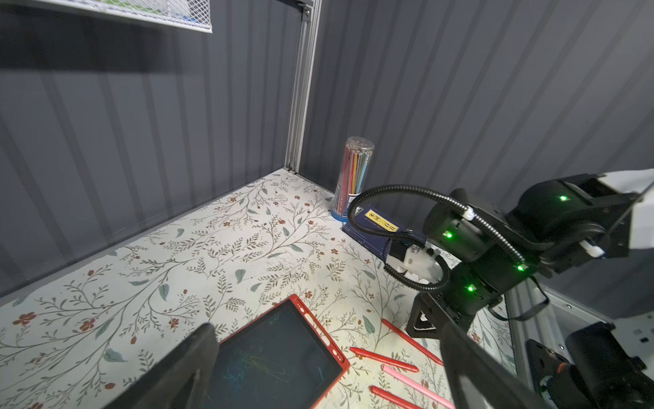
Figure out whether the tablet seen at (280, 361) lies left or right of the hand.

left

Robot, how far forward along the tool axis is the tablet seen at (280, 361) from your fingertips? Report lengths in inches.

5.4

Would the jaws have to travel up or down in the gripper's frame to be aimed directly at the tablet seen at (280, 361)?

down

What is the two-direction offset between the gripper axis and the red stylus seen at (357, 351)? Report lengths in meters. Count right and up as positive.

+0.049, -0.274

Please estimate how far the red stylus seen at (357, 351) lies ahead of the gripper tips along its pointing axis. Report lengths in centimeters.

16.4

